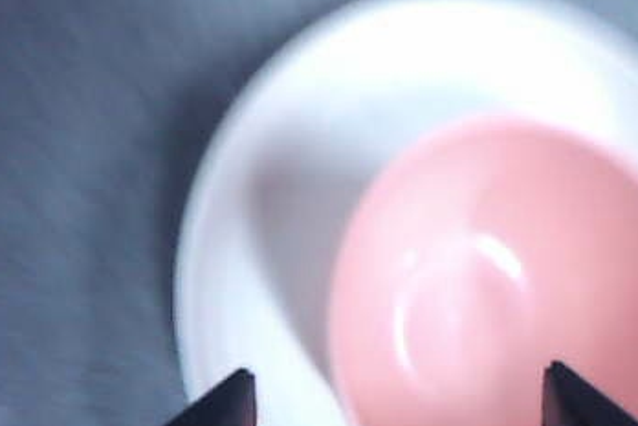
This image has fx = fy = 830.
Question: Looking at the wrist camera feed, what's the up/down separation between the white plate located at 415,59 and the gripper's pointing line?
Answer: Seen from the wrist camera, the white plate located at 415,59 sits off the gripper axis vertically, at 1.3 cm up.

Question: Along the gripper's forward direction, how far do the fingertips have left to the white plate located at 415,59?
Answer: Only counting the approach direction, the white plate located at 415,59 is forward of the fingertip plane by 18.0 cm.

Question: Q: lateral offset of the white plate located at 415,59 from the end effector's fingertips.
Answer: The lateral shift required before the jaws line up with the white plate located at 415,59 is 0.3 cm to the right.

